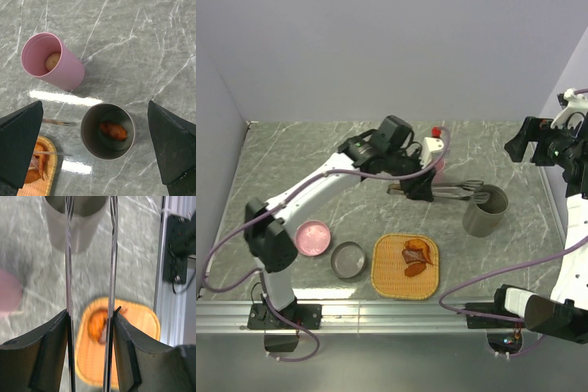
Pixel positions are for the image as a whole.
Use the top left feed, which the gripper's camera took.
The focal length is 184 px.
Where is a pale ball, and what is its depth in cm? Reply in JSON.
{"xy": [53, 60], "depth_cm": 50.3}
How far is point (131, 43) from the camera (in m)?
0.53
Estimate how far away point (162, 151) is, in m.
0.11
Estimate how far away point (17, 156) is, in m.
0.10
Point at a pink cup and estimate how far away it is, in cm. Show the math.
Position in the image: (68, 73)
Opposite edges: (27, 40), (75, 88)
Size in pixels = √((75 − 27)² + (88 − 40)²) = 68 px
Actual size ≈ 18.0 cm
Depth = focal length × actual size ÷ size in pixels = 184 × 18.0 ÷ 68 = 48.7 cm
